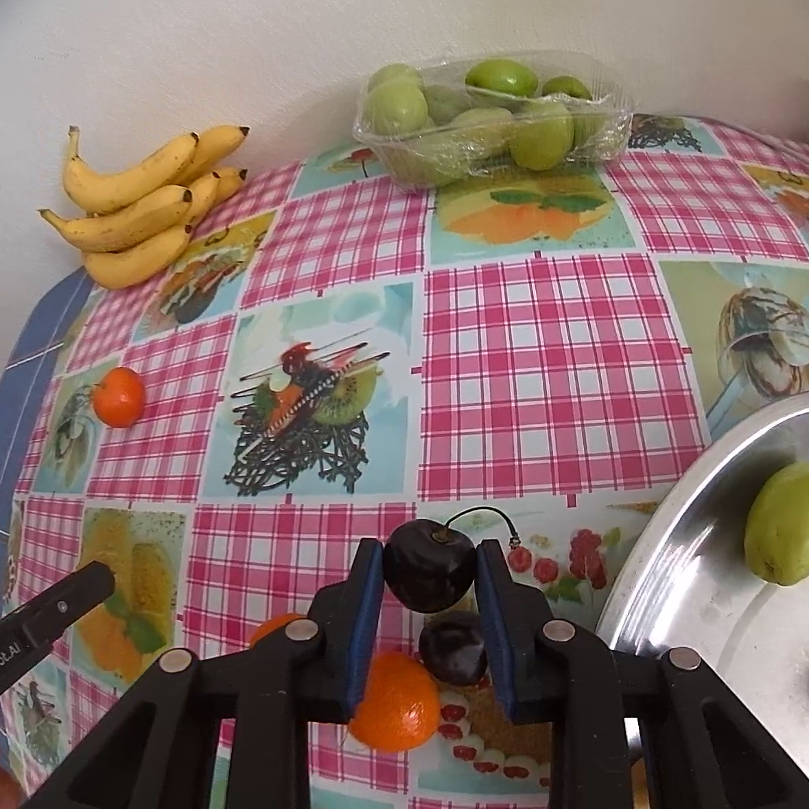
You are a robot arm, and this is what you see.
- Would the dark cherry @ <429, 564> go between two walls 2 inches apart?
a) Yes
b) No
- a
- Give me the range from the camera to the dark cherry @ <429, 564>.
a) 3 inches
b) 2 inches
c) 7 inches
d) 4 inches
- d
